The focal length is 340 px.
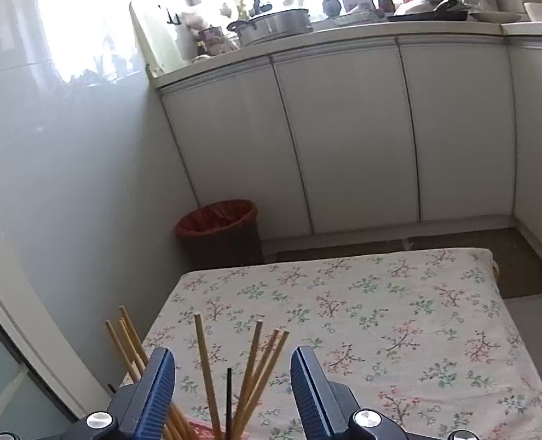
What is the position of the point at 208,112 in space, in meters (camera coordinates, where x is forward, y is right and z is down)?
(1.084, -0.201, -0.365)

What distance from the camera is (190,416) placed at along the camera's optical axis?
38.2 cm

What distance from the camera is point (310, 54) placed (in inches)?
37.58

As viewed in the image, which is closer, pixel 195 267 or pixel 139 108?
pixel 139 108

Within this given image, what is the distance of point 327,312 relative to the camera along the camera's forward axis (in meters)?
0.515

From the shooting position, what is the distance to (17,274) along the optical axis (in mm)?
361

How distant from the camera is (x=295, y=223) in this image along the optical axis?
1225 millimetres

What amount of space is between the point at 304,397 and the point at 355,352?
14.99 inches

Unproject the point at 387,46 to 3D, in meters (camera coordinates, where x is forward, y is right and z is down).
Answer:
(0.901, 0.367, -0.545)

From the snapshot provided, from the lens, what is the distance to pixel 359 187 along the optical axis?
1.126m

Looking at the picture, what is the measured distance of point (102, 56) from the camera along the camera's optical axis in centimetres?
78.3

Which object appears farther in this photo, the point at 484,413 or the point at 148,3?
the point at 148,3

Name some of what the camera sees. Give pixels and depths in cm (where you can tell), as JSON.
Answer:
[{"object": "chopsticks", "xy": [211, 378]}, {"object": "worktop", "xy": [424, 323], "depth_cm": 44.4}]

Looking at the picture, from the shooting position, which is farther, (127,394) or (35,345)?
(35,345)

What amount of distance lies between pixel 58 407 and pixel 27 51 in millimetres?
709

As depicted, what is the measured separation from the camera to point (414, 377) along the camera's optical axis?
14.53 inches

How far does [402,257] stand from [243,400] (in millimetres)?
452

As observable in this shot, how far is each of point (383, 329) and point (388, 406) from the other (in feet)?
0.424
